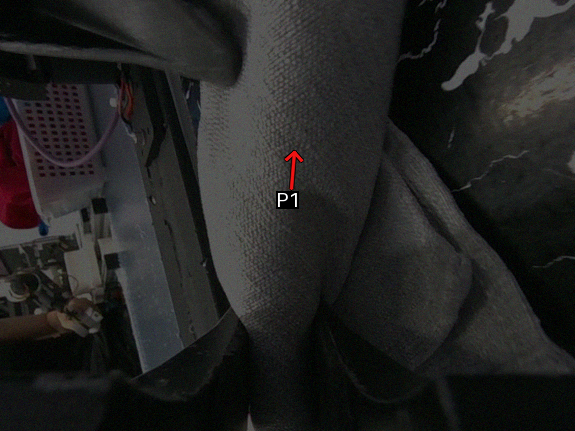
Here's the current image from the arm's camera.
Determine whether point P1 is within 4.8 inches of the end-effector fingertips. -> yes
